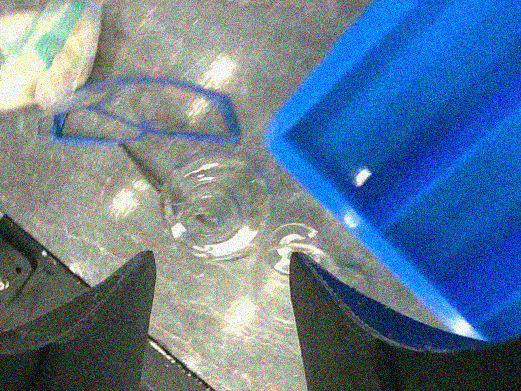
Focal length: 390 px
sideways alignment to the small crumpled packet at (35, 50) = 12.5 centimetres left
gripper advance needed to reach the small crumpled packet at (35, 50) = 16.6 centimetres
